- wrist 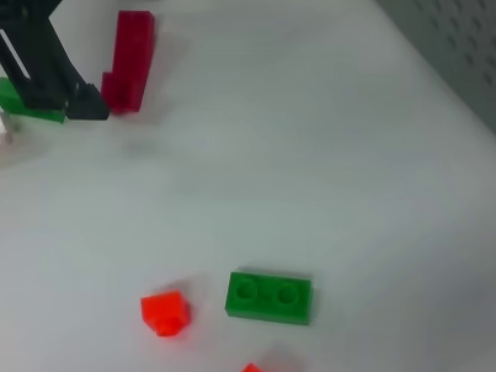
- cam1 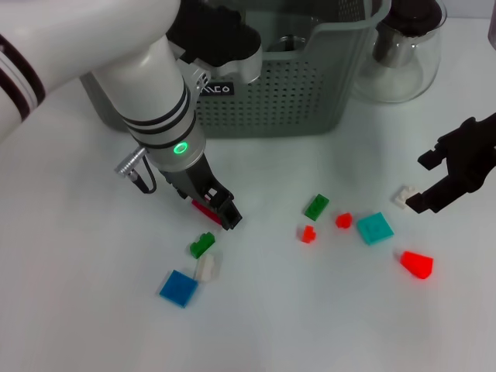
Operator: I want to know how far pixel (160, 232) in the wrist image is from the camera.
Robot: about 31.0 cm
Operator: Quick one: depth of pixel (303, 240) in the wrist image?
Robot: about 29.7 cm
